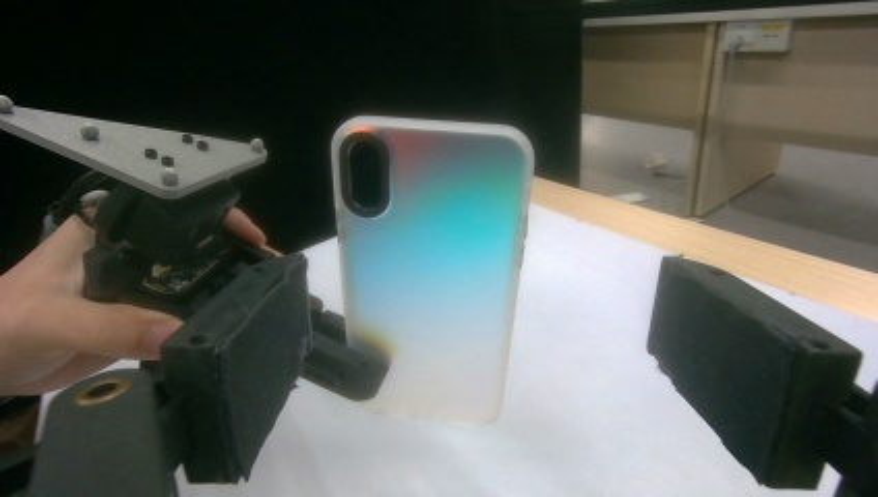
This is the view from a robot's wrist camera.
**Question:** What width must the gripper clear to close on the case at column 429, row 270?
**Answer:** Somewhere near 7.2 cm.

